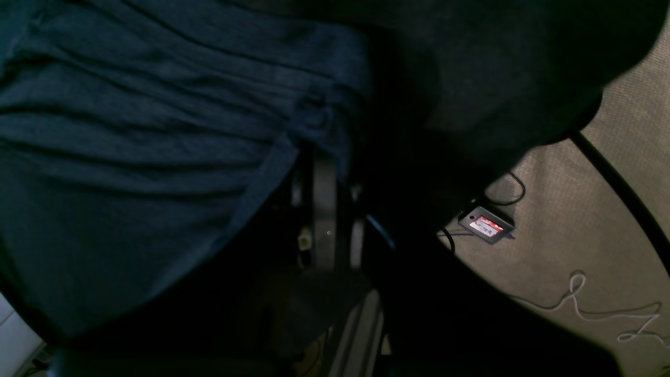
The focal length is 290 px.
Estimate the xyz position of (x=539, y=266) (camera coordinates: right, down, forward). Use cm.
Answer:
(68.4, 26.0, 95.6)

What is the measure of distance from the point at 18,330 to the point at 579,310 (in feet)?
5.159

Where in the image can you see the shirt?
(130, 157)

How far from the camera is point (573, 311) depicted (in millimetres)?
1011

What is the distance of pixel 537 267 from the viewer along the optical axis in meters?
0.965

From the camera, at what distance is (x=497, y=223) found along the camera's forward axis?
86.4cm

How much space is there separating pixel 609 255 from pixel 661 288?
0.193m

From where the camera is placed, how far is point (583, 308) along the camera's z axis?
98.9cm

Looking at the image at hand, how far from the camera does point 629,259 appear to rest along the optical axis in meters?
0.846

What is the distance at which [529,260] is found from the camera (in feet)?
3.138

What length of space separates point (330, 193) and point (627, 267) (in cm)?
120.2

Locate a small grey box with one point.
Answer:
(487, 224)

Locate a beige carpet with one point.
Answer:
(576, 236)

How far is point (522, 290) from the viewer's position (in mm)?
1031

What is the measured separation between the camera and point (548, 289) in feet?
3.262

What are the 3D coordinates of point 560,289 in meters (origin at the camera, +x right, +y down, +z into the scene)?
(0.773, 0.346, 0.979)
